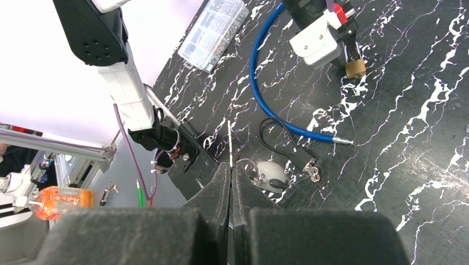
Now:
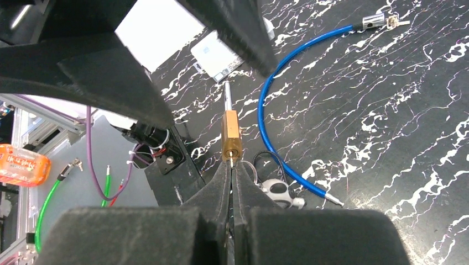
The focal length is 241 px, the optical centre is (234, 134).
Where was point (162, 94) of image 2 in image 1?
[166, 101]
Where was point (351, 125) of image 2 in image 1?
[341, 64]
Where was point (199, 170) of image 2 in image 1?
[213, 157]
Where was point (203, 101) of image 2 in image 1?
[201, 95]
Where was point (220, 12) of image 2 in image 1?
moved
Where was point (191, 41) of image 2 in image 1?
[178, 46]
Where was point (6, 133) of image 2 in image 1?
[54, 182]
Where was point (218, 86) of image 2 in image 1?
[211, 77]
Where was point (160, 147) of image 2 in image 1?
[175, 148]
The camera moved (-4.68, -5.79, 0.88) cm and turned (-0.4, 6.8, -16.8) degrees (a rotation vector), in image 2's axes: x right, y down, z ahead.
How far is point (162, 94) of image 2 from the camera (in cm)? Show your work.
In image 1: (166, 101)
Lens distortion: small
With the camera's turn undone = (166, 101) rotated by (0.4, -6.8, 16.8) degrees = (148, 75)
Parallax in y = 75 - 94 = -19 px
Pixels from centre = 75 - 134 = -59 px
Depth = (focal length × move down - pixels from centre × move ahead) / parallax = (241 × (-5.79) - (-59) × 0.88) / (-19) = (-1395.39 - (-51.92)) / (-19) = -1343.47 / (-19) = 70.7 cm
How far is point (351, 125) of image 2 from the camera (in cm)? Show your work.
In image 1: (341, 64)
Lens distortion: small
With the camera's turn undone = (341, 64) rotated by (0.4, -6.8, 16.8) degrees = (324, 94)
Parallax in y = 94 - 125 = -31 px
Pixels from centre = 94 - 134 = -40 px
Depth = (focal length × move down - pixels from centre × move ahead) / parallax = (241 × (-5.79) - (-40) × 0.88) / (-31) = (-1395.39 - (-35.2)) / (-31) = -1360.19 / (-31) = 43.9 cm
